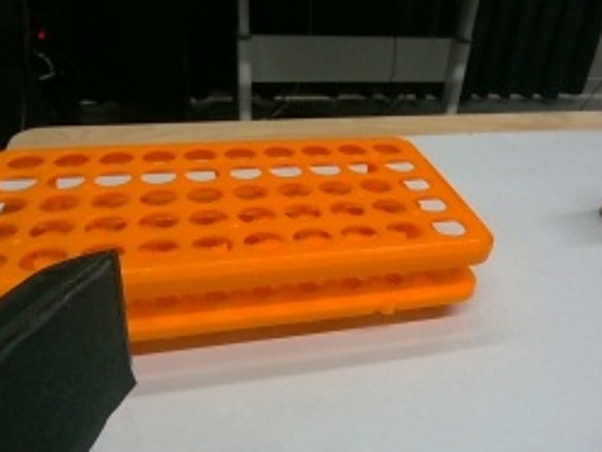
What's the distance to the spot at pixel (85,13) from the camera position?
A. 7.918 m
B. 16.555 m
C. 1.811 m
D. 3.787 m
C.
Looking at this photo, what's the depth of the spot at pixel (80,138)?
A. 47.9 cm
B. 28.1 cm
A.
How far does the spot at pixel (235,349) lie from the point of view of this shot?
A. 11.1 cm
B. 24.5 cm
B.
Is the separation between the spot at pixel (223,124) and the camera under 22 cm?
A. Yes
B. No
B.
